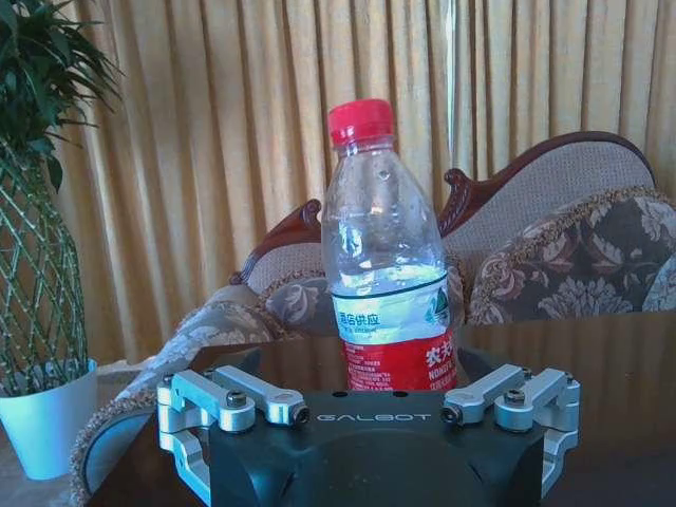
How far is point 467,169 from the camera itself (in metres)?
2.093

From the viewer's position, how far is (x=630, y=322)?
0.444m

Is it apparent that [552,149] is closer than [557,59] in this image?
Yes

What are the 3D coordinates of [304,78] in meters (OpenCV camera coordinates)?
(-0.169, -0.870, 2.000)

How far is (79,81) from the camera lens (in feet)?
5.126

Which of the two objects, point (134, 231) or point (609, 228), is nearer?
point (609, 228)

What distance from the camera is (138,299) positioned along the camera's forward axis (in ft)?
7.076

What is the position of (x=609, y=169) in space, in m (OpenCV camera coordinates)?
(1.015, -0.336, 1.549)

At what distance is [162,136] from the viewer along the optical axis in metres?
2.027

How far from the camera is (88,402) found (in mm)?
1548

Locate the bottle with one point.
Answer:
[388,276]

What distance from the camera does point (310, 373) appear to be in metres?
0.387

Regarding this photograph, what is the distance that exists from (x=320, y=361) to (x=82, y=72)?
170.2cm

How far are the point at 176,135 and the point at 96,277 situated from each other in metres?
0.838

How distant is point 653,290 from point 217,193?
6.082ft

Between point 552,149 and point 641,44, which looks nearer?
point 552,149

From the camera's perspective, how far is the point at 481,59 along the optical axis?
2.031 m

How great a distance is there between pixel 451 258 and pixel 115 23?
1861mm
